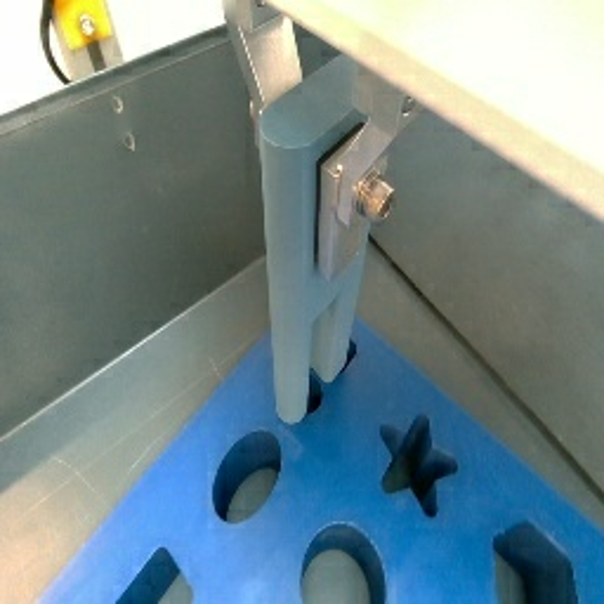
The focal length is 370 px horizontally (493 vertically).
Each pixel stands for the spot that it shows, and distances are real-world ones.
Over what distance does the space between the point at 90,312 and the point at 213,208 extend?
113mm

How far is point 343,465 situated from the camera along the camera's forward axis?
0.696 ft

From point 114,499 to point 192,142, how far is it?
200 mm

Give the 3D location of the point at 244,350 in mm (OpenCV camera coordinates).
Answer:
(-42, 30, 307)

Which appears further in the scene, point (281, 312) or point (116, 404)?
point (116, 404)

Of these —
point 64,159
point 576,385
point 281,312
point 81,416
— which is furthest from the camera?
point 81,416

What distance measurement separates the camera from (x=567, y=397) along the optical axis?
25.9 cm

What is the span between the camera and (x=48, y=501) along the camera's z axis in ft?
0.82

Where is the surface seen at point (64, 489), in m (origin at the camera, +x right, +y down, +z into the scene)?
(-0.160, 0.098, 0.254)

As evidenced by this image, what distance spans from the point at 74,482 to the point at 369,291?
0.26 meters

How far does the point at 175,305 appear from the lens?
319mm

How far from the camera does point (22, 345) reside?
0.849ft

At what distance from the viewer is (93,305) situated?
0.28 m

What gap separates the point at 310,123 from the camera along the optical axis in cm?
10.9

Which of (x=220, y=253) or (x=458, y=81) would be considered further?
(x=220, y=253)

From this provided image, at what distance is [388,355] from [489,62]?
19.5cm

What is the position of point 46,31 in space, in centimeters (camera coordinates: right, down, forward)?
(-17.1, -13.9, 25.0)

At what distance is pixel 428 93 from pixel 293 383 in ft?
0.45

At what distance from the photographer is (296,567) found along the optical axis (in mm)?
188

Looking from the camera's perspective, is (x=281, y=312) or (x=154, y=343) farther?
(x=154, y=343)

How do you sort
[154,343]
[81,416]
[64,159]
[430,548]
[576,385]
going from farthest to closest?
[154,343] → [81,416] → [576,385] → [64,159] → [430,548]

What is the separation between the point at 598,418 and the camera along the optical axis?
0.25 metres

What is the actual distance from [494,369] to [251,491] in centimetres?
20.0
